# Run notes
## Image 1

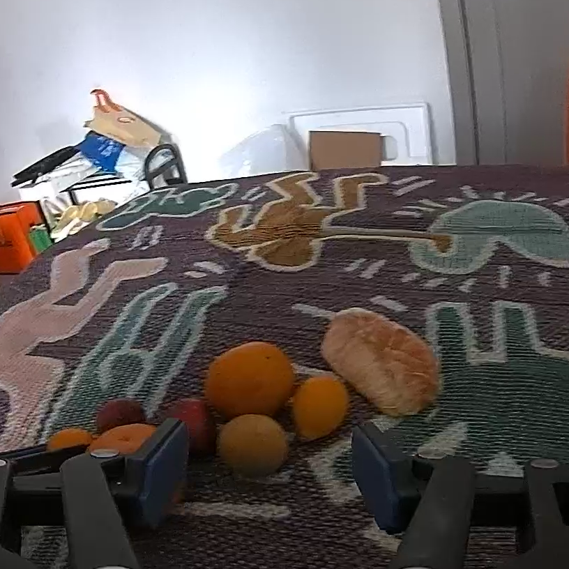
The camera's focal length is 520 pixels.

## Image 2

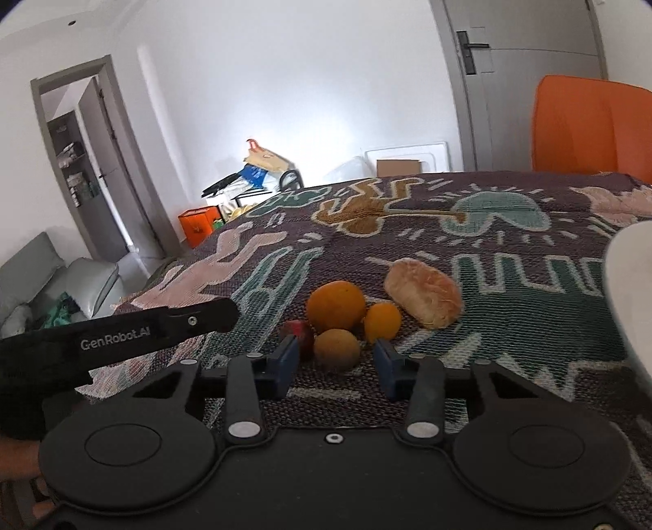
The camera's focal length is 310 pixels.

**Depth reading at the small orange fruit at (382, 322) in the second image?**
Approximately 18.0 cm.

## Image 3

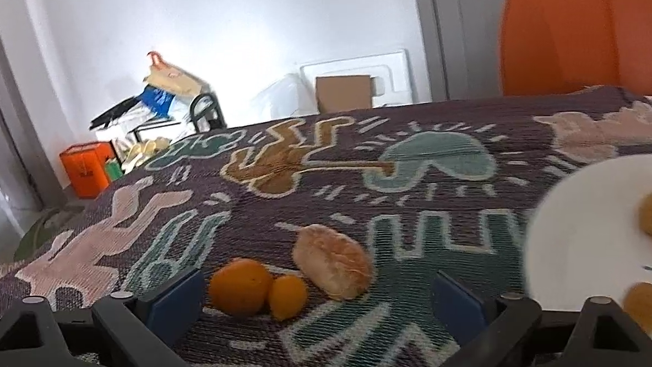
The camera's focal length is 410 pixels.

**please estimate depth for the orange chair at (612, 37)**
Looks like 55.7 cm.

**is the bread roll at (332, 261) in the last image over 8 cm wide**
Nope.

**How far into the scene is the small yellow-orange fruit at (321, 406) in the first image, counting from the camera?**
Looks like 20.8 cm.

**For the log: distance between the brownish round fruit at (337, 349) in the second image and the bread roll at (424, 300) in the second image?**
Roughly 6.7 cm.

